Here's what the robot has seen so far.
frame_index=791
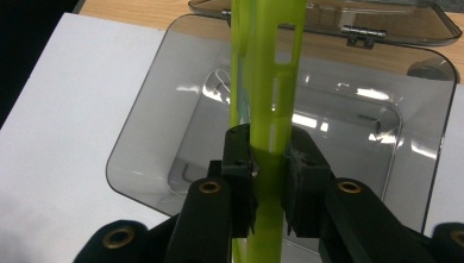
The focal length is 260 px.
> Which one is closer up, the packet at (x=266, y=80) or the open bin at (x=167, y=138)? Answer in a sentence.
Measured from the camera, the closer of the packet at (x=266, y=80) and the open bin at (x=167, y=138) is the packet.
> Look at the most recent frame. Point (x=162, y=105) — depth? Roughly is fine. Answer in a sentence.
The estimated depth of point (x=162, y=105) from the camera is 26 centimeters.
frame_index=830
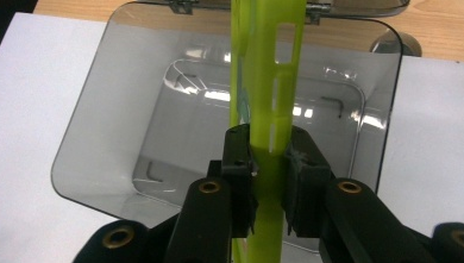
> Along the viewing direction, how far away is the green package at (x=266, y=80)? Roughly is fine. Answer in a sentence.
The distance between the lens and the green package at (x=266, y=80) is 8 centimeters.
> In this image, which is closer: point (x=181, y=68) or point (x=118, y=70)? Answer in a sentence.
Between point (x=181, y=68) and point (x=118, y=70), the one closer to the camera is point (x=118, y=70).
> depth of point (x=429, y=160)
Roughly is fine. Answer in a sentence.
Along the camera's viewing axis, point (x=429, y=160) is 22 centimeters out.
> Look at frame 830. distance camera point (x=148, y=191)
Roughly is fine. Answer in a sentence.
Looking through the camera, point (x=148, y=191) is about 29 centimeters away.
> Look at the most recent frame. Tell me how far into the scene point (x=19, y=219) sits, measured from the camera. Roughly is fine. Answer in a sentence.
As far as I can tell, point (x=19, y=219) is 33 centimeters from the camera.
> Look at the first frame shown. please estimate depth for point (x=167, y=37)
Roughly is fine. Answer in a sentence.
Relative to the camera, point (x=167, y=37) sits at a depth of 24 centimeters.
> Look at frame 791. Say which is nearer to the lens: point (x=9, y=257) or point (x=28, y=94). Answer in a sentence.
Checking point (x=9, y=257) against point (x=28, y=94), the one with less depth is point (x=9, y=257).
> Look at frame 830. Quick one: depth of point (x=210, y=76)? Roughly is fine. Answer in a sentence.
The depth of point (x=210, y=76) is 30 centimeters.
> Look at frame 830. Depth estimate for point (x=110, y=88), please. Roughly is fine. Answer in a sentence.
The distance between the lens and point (x=110, y=88) is 24 centimeters.
